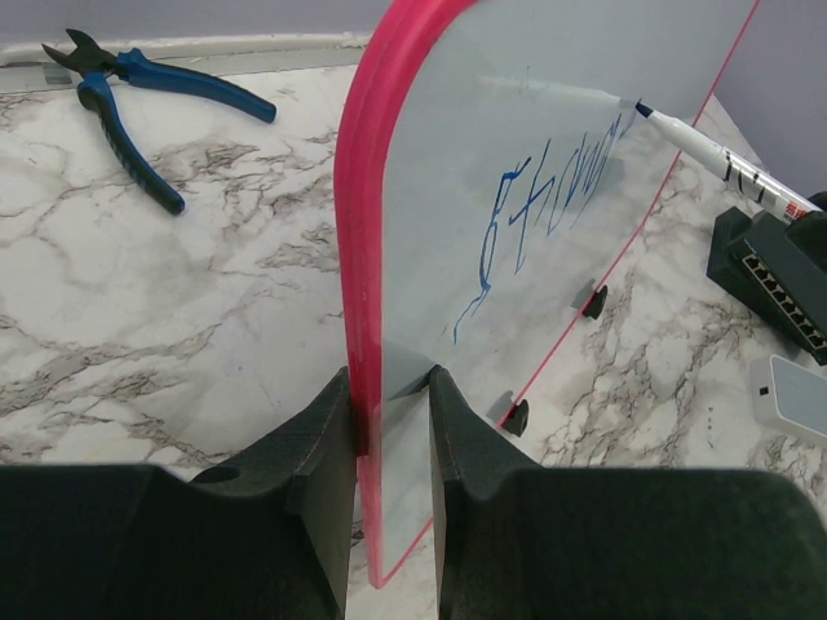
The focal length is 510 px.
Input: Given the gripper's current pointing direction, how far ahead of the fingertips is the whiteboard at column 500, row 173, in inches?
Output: 0.7 inches
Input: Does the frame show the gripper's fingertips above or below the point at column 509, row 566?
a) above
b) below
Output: a) above
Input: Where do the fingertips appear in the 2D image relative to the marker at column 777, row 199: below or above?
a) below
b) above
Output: a) below
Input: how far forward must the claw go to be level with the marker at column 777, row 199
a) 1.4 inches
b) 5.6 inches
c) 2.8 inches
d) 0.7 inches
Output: c) 2.8 inches
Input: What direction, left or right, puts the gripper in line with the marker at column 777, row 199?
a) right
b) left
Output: a) right
